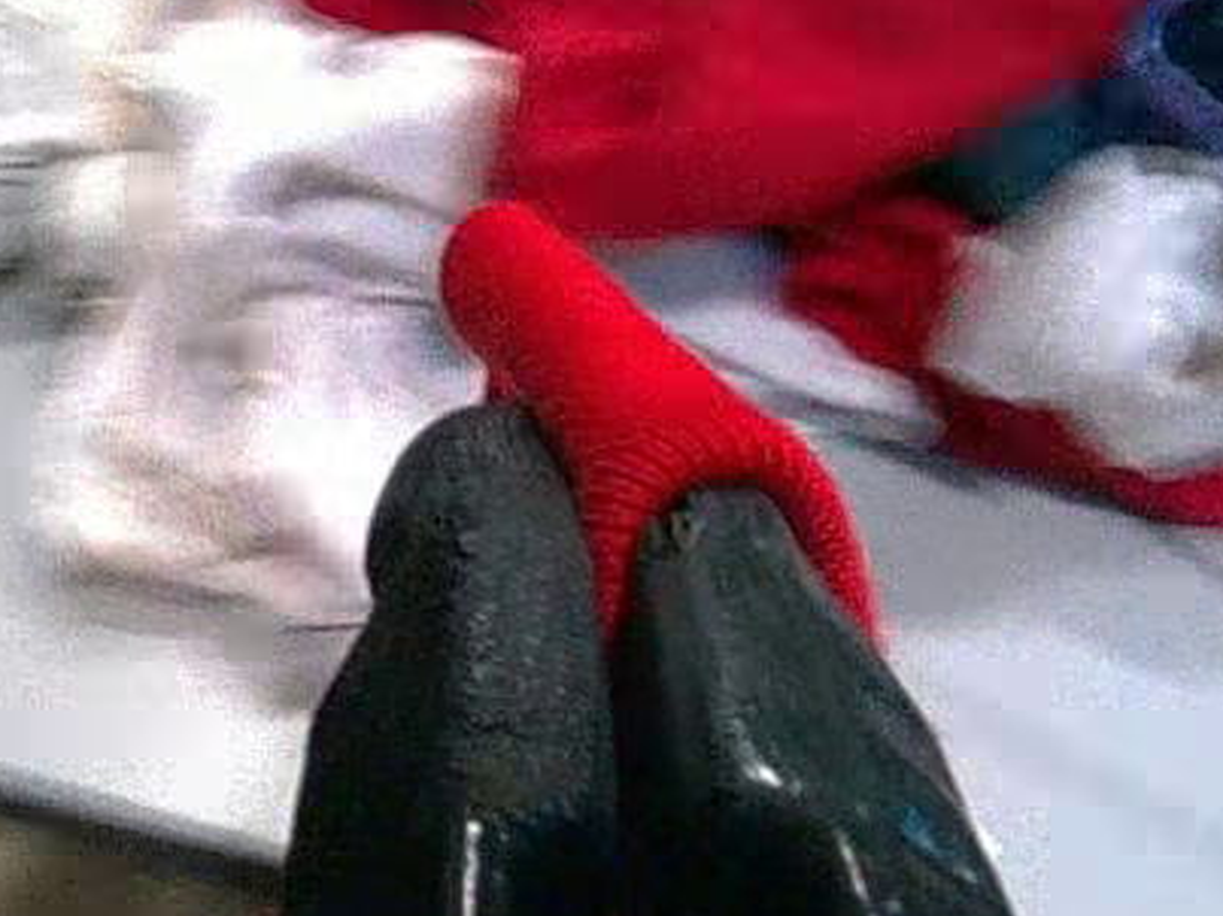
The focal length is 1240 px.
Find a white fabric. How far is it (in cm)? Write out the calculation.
Pixel: (1157, 307)
Edges: (1184, 472), (1187, 156)
Apparent span = √((1187 - 1184)² + (472 - 156)²) = 316 px
Real span ≈ 7.1 cm
Depth = focal length · real span / apparent span = 1240 · 7.1 / 316 = 27.9 cm
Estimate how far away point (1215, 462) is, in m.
0.28
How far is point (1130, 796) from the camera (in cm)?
24.0
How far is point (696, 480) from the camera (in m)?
0.07
